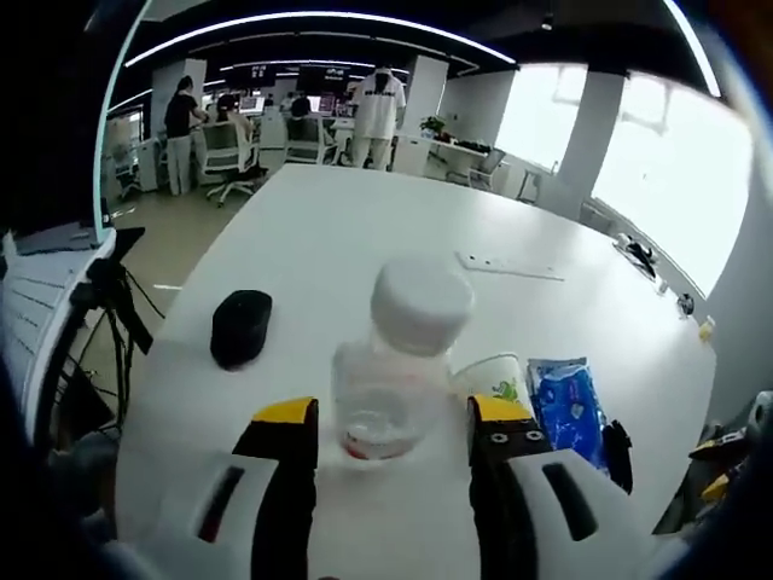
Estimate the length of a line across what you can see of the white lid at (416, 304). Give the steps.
True span ~ 2.8 cm
Endpoints: (373, 293), (467, 317)
Span in the image = sqrt((467 - 373)**2 + (317 - 293)**2) = 97 px
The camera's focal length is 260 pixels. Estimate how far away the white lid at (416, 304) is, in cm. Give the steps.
Depth = focal length * true span / span in the image = 260 * 2.8 / 97 = 7.5 cm
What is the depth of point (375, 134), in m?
2.25
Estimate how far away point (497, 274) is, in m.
0.45
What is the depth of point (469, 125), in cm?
465.3
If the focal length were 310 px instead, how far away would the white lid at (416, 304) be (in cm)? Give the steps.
Depth = focal length * true span / span in the image = 310 * 2.8 / 97 = 8.9 cm
